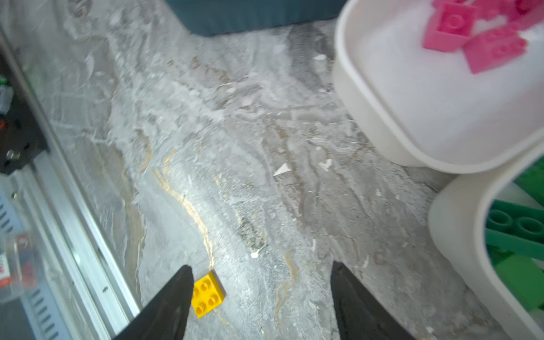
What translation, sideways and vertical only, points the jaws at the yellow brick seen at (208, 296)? left 5.2 cm, down 12.0 cm
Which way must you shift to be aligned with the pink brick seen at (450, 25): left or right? right
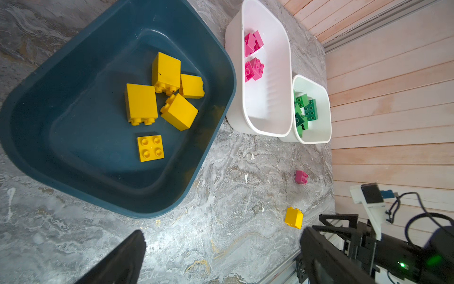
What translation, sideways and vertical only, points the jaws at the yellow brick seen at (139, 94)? left 10.0 cm, up 5.3 cm
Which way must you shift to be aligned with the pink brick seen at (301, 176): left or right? right
